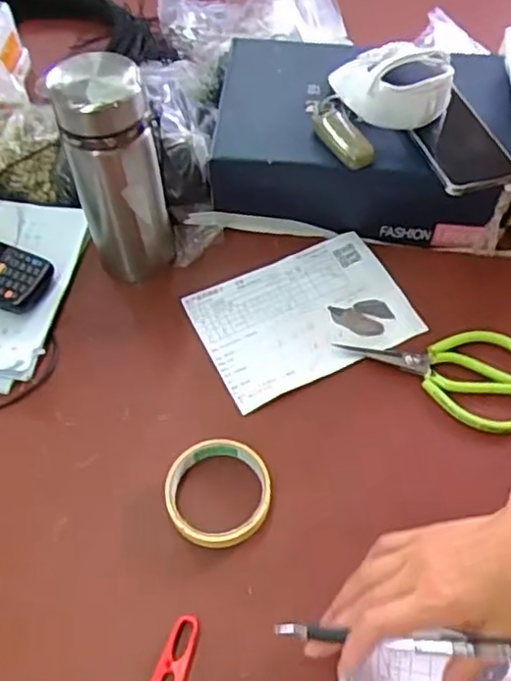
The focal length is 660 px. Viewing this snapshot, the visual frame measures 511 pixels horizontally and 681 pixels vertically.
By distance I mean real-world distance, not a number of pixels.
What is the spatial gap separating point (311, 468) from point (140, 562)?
15.9 centimetres

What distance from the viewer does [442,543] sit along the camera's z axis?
458 mm

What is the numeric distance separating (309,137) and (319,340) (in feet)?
0.706

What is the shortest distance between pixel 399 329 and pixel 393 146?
18.4cm

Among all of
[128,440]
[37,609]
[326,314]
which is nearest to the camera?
[37,609]

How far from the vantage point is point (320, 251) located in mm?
708

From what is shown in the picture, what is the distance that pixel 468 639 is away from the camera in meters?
0.428

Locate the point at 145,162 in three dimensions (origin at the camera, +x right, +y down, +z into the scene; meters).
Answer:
(-0.101, -0.165, 0.609)

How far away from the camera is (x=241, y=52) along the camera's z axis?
73.8 centimetres

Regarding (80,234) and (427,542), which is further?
(80,234)

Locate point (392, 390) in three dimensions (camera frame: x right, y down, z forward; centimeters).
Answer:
(12.9, 4.6, 61.8)

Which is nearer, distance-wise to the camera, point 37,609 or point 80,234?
point 37,609

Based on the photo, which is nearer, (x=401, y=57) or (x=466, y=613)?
(x=466, y=613)

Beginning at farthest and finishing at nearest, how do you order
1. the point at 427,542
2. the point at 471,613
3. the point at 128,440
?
1. the point at 128,440
2. the point at 427,542
3. the point at 471,613

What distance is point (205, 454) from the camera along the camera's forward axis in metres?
0.585

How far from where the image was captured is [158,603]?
52.2 cm

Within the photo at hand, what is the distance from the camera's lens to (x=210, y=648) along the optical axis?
50.8 centimetres

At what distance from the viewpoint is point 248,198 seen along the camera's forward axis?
0.709 m

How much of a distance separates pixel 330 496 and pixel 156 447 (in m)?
0.157

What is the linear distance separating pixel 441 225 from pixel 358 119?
14.4 centimetres

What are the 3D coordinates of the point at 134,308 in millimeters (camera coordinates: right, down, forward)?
(-127, -34, 699)

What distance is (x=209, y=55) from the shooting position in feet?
2.869

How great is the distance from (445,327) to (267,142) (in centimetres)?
26.1
